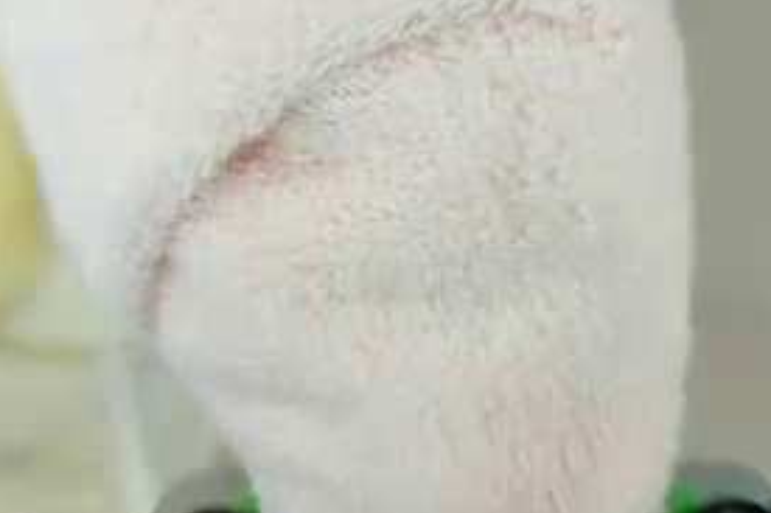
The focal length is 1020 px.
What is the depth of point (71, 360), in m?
0.40
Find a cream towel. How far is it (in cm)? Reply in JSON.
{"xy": [337, 40], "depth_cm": 9.3}
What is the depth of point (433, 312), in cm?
10.0
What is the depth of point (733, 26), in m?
0.35
